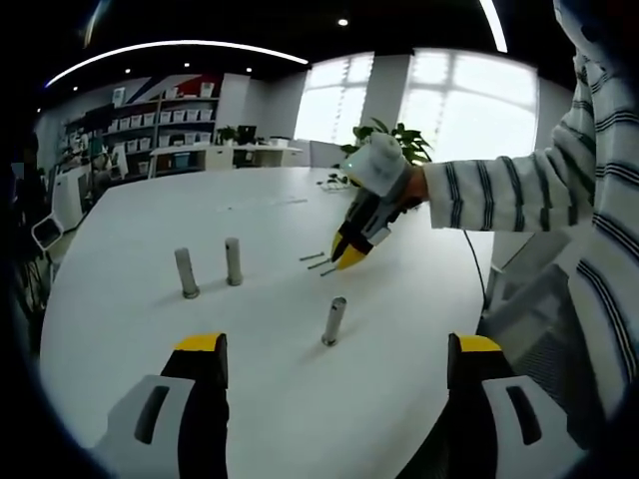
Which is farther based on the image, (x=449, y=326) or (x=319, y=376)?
(x=449, y=326)

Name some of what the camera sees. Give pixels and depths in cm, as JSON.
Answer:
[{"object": "striped sleeve", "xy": [499, 191], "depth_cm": 21.6}]

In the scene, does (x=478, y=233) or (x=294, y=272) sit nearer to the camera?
(x=294, y=272)

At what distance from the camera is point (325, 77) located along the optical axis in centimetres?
311.6

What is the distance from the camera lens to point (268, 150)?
3.255 meters

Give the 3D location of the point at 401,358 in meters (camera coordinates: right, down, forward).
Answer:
(0.079, 0.133, 0.211)

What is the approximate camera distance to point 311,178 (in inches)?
40.34

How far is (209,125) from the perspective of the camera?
3771 millimetres

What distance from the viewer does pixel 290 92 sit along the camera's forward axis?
12.646ft

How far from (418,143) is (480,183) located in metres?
0.684

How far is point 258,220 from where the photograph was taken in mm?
471

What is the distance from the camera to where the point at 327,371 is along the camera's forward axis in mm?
186

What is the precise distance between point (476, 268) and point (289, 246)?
1.533 ft

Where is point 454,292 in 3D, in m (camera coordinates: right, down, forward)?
(0.230, 0.092, 0.348)

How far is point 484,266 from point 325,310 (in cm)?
48.5

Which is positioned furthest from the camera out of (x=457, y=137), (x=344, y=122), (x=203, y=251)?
(x=344, y=122)

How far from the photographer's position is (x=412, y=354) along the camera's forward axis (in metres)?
0.218

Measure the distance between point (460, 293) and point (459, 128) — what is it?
244.0cm
